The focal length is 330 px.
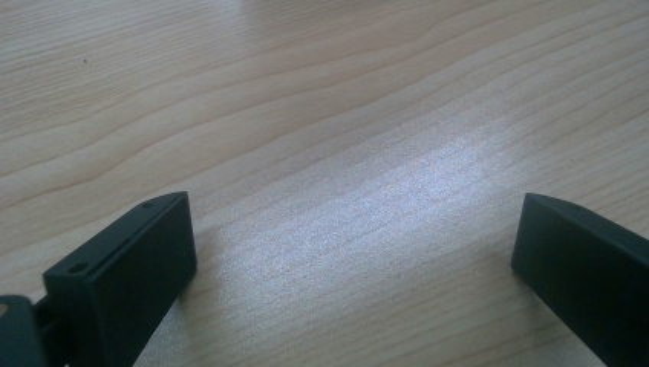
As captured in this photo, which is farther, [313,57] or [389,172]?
[313,57]

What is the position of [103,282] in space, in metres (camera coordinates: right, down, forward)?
(-0.036, 0.016, 0.054)

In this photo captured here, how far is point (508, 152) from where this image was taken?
116 mm

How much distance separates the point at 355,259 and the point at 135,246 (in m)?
0.06

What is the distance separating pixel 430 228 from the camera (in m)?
0.10

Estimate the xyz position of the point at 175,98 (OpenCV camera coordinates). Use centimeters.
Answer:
(-5.6, -3.2, 12.6)

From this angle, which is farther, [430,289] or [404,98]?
[404,98]

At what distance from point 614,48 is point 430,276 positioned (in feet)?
0.43

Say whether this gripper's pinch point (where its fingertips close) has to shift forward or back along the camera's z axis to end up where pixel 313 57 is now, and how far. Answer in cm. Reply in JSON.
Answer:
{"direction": "forward", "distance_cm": 2.3}

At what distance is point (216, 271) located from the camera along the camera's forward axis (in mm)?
97

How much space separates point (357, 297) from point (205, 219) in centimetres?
5.2

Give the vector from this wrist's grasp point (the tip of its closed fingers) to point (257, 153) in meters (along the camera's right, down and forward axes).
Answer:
(-0.033, -0.017, 0.002)

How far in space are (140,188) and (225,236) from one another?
0.113 ft

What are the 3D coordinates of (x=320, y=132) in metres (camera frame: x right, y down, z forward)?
(-0.001, -0.018, 0.119)

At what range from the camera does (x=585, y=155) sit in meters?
0.12

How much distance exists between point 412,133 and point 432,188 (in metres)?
0.02

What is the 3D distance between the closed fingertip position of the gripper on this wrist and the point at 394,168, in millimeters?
18

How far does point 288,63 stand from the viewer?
134 mm

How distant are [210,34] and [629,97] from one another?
0.558 ft

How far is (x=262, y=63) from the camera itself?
0.13 metres

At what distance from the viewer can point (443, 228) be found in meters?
0.10

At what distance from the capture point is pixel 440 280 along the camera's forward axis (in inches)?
3.80

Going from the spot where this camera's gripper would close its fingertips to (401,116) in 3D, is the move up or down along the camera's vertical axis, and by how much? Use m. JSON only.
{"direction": "up", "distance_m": 0.031}

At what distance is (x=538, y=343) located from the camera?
0.294ft

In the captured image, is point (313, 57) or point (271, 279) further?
point (313, 57)
